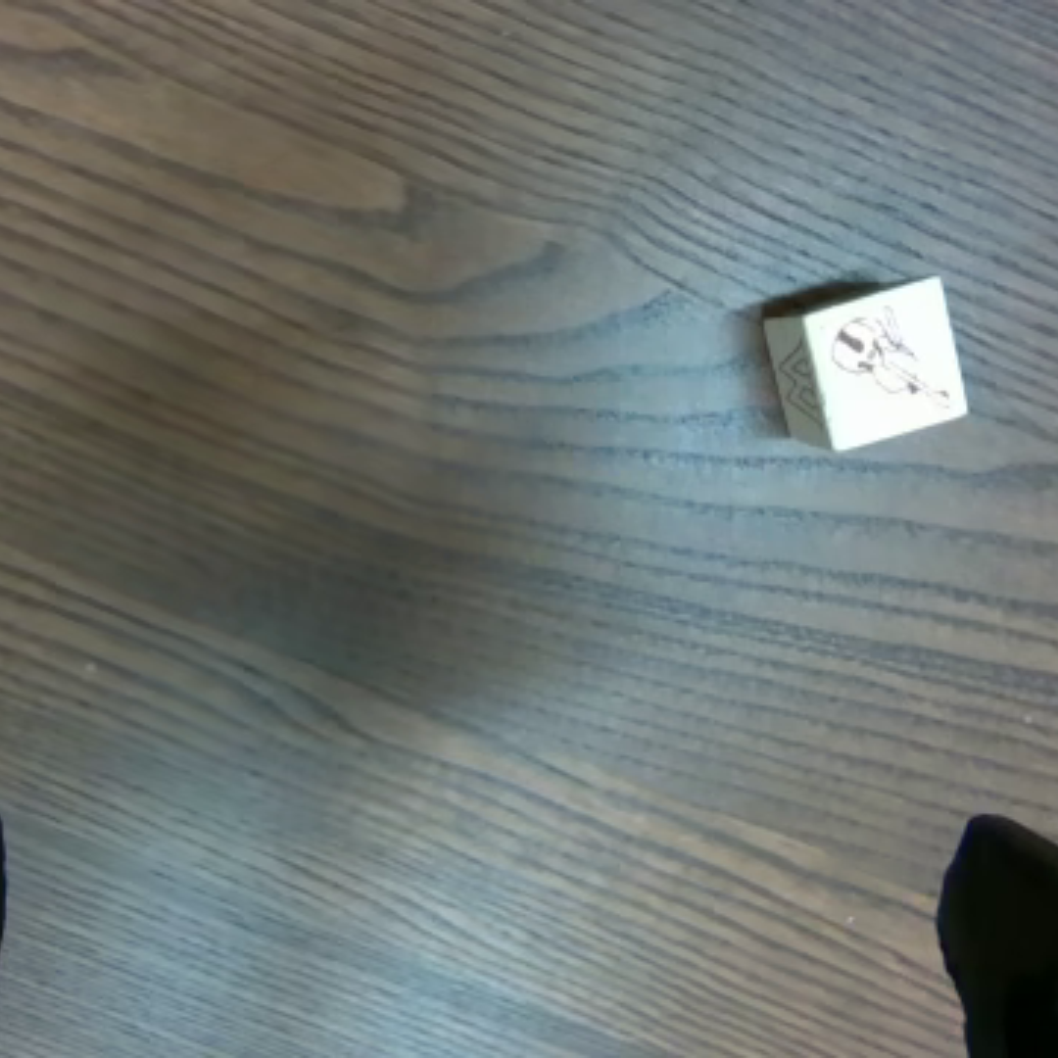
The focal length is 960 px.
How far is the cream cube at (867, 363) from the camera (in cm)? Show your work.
Actual size ≈ 3.2 cm
Opposite edges: (849, 296), (887, 438)
Apparent size = √((887 - 849)² + (438 - 296)²) = 147 px
Depth = focal length × actual size / apparent size = 960 × 3.2 / 147 = 20.9 cm
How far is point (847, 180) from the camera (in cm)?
22.5
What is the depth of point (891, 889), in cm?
25.8
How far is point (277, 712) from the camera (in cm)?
25.3
